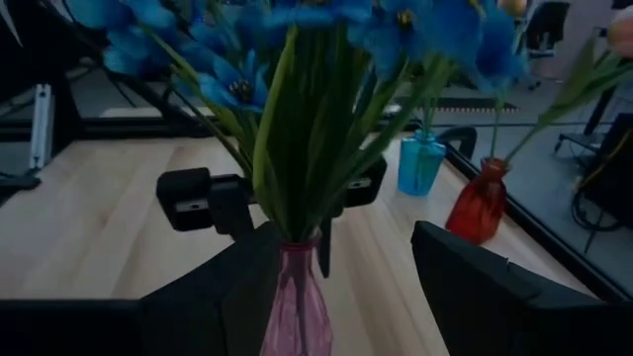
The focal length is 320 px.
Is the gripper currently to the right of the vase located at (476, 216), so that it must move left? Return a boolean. False
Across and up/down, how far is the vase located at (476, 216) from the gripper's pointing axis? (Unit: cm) 19.2 right, 13.5 down
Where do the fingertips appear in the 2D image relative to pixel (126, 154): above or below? Below
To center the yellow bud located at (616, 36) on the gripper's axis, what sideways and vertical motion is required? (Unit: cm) 20.3 right, 7.1 up
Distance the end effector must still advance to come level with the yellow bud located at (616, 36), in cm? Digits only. 15.6
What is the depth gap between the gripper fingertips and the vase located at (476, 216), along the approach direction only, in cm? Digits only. 27.6
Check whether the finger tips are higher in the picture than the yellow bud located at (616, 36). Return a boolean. False
